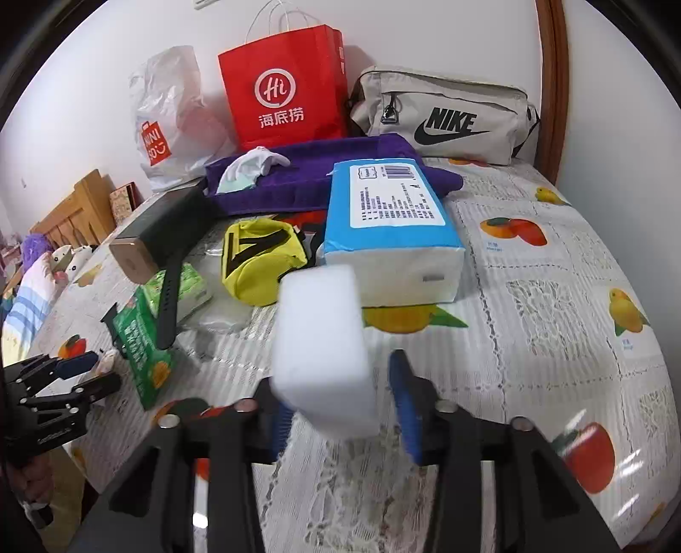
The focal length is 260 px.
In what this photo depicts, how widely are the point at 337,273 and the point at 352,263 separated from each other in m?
0.054

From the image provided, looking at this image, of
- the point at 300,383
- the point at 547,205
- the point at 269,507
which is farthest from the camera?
the point at 547,205

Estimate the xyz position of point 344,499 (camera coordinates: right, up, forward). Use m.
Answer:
(0.000, -0.106, 0.102)

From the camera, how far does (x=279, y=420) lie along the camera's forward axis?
0.075m

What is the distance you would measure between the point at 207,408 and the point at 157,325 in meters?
0.073

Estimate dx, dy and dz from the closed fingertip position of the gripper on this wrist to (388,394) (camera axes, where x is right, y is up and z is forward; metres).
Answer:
(0.024, -0.025, 0.014)

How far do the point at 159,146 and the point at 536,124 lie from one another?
2.830 ft

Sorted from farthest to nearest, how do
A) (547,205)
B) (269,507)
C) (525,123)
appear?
(525,123) → (547,205) → (269,507)

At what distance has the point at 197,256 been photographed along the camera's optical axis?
0.876 ft

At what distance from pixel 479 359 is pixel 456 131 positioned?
40.5cm

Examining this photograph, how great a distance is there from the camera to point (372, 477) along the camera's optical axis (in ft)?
0.360

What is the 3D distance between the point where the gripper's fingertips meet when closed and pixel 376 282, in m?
0.061

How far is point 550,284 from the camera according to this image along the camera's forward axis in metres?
0.184

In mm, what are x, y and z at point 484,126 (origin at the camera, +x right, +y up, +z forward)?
(247, 291, 353)

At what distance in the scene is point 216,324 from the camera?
0.621 ft

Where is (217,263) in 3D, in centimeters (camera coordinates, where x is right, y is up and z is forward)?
(-13.5, 2.8, 25.2)

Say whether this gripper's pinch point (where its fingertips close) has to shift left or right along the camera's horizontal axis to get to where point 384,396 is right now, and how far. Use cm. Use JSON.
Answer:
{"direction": "right", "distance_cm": 2.1}

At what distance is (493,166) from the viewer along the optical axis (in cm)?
39.3

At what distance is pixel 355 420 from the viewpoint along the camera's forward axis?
0.094 meters

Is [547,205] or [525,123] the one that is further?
[525,123]

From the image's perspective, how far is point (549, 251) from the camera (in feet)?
0.705

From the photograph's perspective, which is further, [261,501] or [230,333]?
[230,333]

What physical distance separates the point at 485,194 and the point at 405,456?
333mm

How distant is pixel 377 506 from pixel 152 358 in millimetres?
183

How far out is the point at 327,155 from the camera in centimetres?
42.9

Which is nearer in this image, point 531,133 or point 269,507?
point 269,507

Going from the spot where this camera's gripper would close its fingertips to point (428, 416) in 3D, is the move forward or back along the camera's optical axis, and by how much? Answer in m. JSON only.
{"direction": "back", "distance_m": 0.060}
